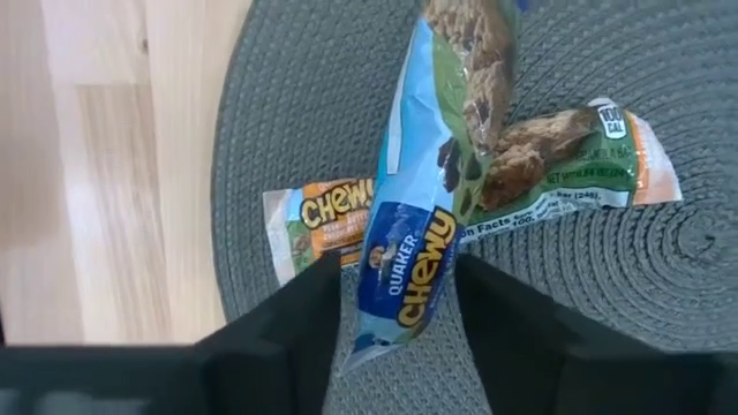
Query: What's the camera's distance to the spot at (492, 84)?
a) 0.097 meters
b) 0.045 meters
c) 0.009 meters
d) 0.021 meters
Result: a)
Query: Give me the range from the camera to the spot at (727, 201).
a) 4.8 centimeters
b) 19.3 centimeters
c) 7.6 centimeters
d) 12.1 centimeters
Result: d)
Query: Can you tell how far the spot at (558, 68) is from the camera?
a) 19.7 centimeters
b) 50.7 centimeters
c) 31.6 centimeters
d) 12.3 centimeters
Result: d)
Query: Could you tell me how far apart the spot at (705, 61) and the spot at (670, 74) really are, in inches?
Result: 0.4 inches
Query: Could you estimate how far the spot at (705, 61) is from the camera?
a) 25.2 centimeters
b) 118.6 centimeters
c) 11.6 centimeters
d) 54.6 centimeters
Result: c)
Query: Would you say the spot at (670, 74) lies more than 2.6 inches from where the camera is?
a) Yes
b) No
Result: a)
